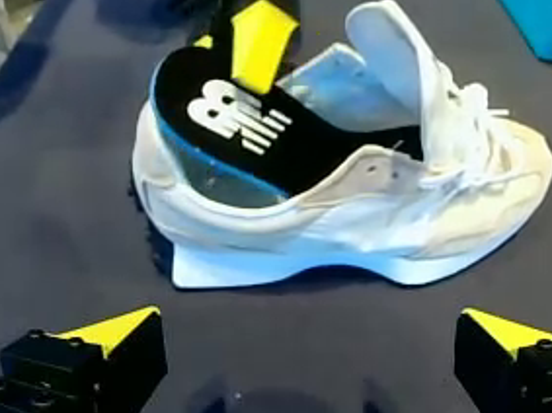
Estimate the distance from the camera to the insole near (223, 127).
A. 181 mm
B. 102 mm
A. 181 mm
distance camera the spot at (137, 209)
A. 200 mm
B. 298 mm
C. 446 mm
B. 298 mm
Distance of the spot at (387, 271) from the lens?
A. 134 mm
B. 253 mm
B. 253 mm
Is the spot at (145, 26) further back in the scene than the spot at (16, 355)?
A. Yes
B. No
A. Yes
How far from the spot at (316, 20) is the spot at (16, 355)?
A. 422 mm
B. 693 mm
A. 422 mm
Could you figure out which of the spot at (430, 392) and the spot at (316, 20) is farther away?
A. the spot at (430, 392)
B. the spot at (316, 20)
B. the spot at (316, 20)
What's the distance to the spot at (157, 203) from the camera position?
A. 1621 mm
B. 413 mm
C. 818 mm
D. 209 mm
D. 209 mm
